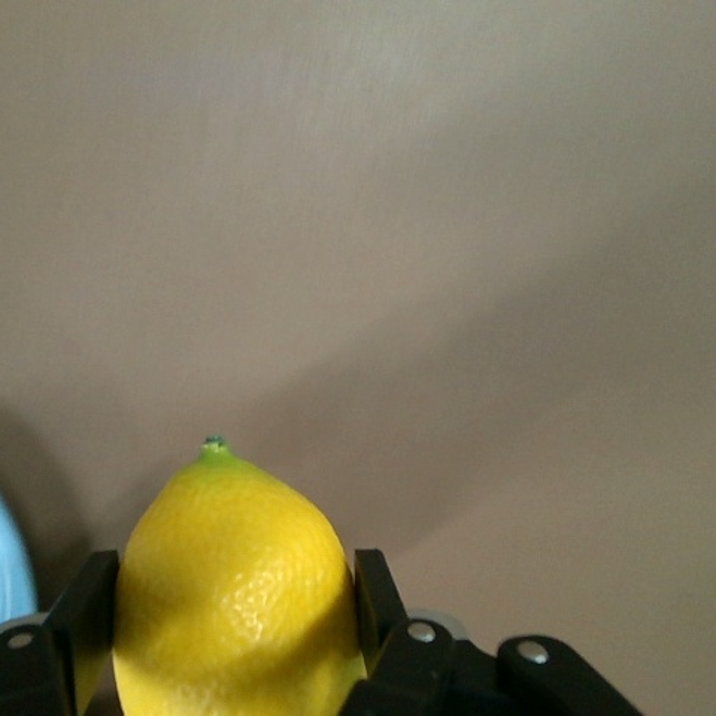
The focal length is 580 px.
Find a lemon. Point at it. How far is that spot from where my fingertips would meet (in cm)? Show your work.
Where the fingertips would meet: at (237, 570), depth ≈ 16.4 cm
Lemon: at (236, 622), depth ≈ 11.9 cm
Ahead = object depth − fingertip depth = 11.9 − 16.4 = -4.5 cm
Right of the fingertips ≈ 0.3 cm
Down from the fingertips ≈ -0.5 cm
Distance = √(ahead² + right² + down²) = √((-4.5)² + 0.3² + (-0.5)²) = 4.5 cm
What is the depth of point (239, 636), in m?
0.12
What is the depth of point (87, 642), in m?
0.13
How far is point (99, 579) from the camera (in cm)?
13.8
